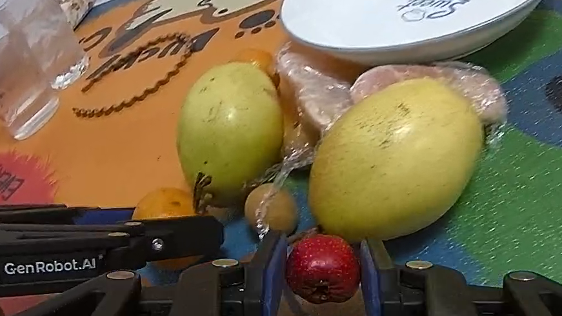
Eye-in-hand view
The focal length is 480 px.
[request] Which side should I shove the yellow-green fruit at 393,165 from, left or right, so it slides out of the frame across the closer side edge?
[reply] left
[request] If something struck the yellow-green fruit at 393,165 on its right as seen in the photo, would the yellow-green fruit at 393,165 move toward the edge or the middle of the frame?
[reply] the middle
